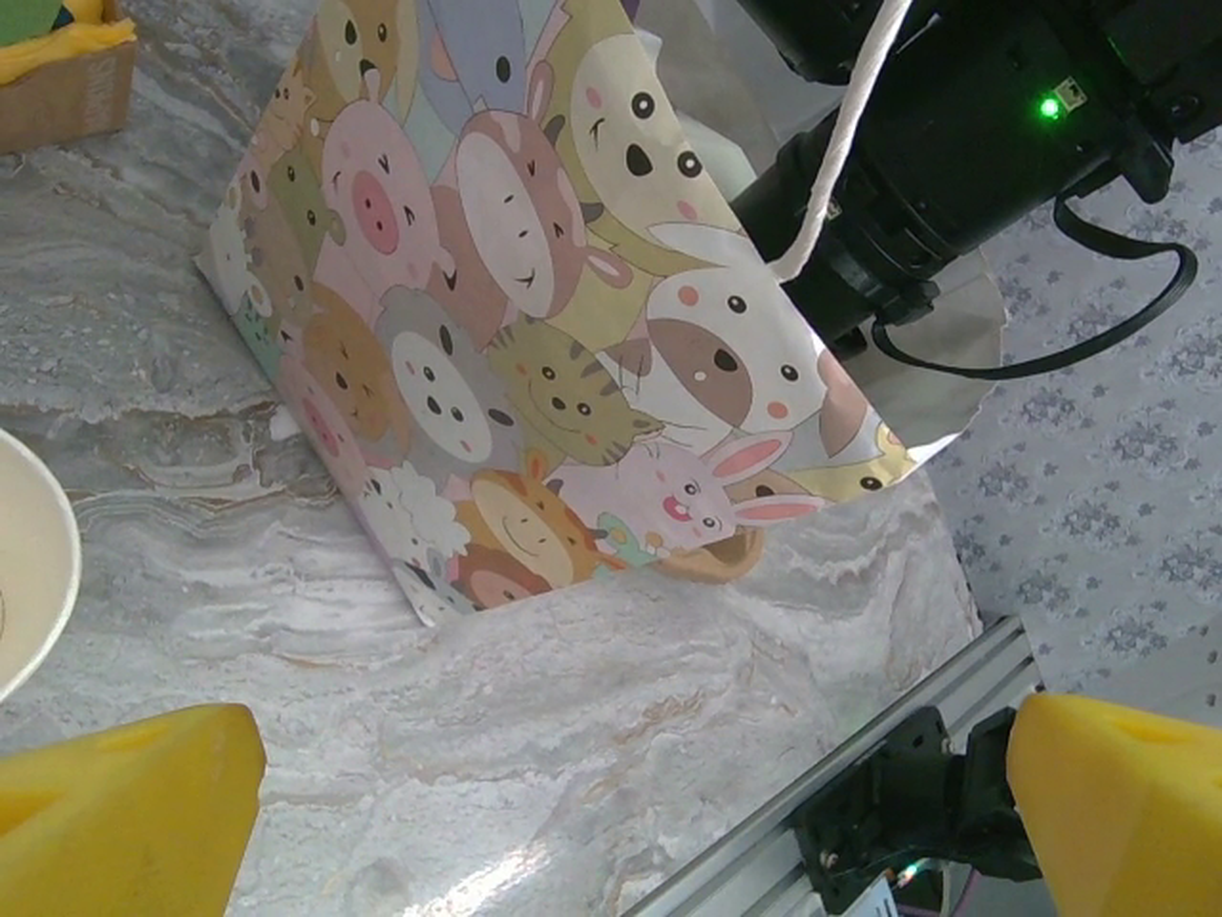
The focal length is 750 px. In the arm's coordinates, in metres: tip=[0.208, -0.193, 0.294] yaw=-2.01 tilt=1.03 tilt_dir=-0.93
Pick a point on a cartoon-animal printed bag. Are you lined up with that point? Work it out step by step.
Cartoon-animal printed bag: pixel (478, 256)
Where the gripper would land, going straight down: (191, 767)
Offset right in the picture ≈ 0.010 m
Offset up in the picture ≈ 0.129 m
Picture right, in the arm's axes = (cos(yaw), sin(yaw)) = (cos(-2.01), sin(-2.01)) = (-0.425, -0.905)
Picture up, in the arm's axes = (-sin(yaw), cos(yaw)) = (0.905, -0.425)
Move = offset right · picture right + offset up · picture up = 0.010 · (-0.425, -0.905) + 0.129 · (0.905, -0.425) = (0.112, -0.064) m
New position = tip + move = (0.208, -0.193) + (0.112, -0.064) = (0.320, -0.257) m
Length of the move = √(0.112² + (-0.064)²) = 0.129 m
Lined up (within 0.02 m)? 0.129 ≥ 0.02, so no
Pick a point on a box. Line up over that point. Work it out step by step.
Box: pixel (69, 100)
Where the gripper would land, going straight down: (191, 767)
Offset right in the picture ≈ -0.107 m
Offset up in the picture ≈ 0.253 m
Picture right, in the arm's axes = (cos(yaw), sin(yaw)) = (cos(-2.01), sin(-2.01)) = (-0.425, -0.905)
Picture up, in the arm's axes = (-sin(yaw), cos(yaw)) = (0.905, -0.425)
Move = offset right · picture right + offset up · picture up = -0.107 · (-0.425, -0.905) + 0.253 · (0.905, -0.425) = (0.274, -0.011) m
New position = tip + move = (0.208, -0.193) + (0.274, -0.011) = (0.482, -0.204) m
Length of the move = √(0.274² + (-0.011)²) = 0.274 m
Lined up before moving (within 0.02 m)? 0.274 ≥ 0.02, so no
